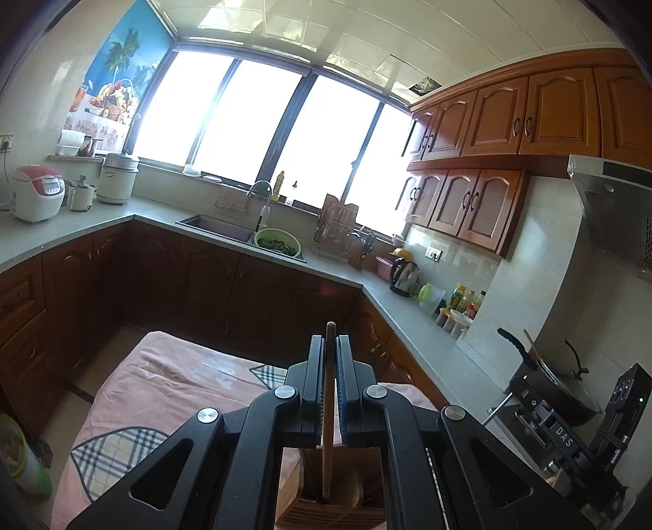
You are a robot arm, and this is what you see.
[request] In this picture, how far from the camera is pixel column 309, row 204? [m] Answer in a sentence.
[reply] The range from the camera to pixel column 309, row 204 is 2.30 metres.
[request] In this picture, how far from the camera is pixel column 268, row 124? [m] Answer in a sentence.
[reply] The range from the camera to pixel column 268, row 124 is 1.99 metres.
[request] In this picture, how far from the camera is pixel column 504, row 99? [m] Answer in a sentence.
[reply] The range from the camera to pixel column 504, row 99 is 0.96 metres.
